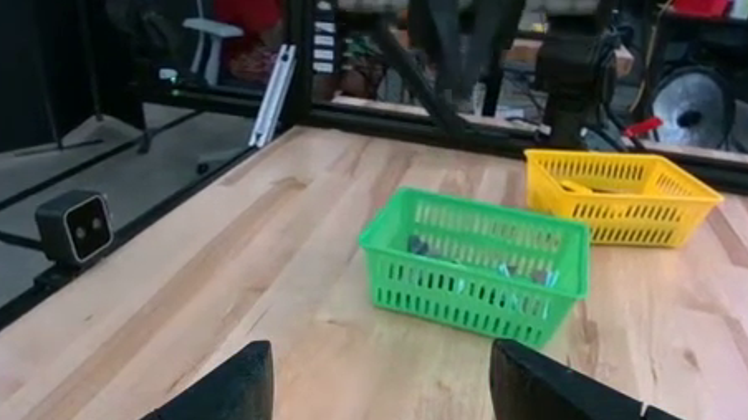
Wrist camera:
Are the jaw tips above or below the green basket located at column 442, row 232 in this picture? below
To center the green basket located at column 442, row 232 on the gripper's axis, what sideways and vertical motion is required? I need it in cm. right: 7.2 / down: 6.5
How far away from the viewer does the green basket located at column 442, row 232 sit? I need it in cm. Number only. 45.5
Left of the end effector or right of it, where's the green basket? right
